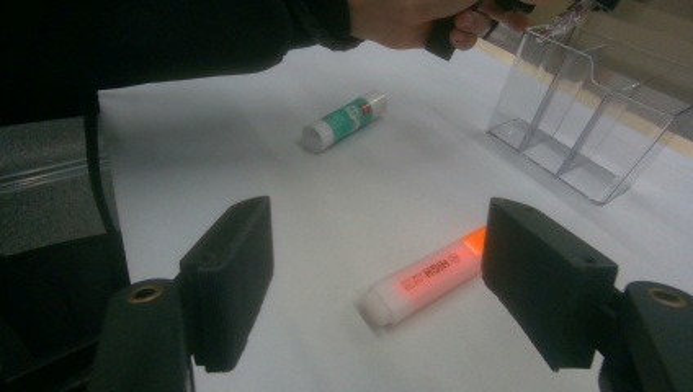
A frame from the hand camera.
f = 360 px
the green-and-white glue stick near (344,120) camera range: 31.7 centimetres
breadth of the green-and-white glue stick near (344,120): 2.5 centimetres
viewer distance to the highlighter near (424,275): 21.1 centimetres
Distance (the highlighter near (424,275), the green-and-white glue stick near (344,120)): 16.4 centimetres
